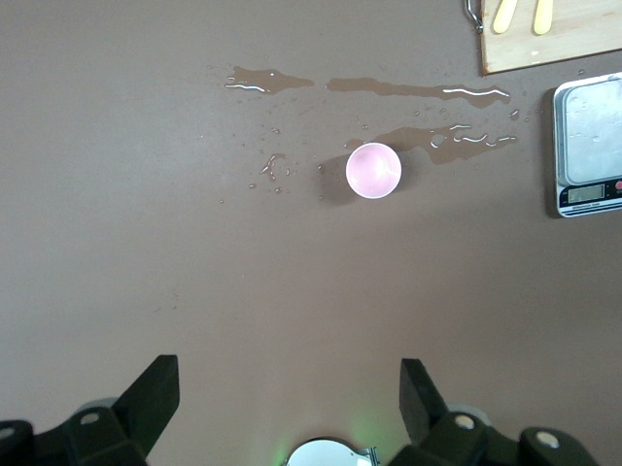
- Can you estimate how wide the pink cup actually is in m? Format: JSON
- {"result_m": 0.083}
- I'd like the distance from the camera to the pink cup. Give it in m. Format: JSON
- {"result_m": 0.590}
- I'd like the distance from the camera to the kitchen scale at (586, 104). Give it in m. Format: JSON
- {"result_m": 0.537}
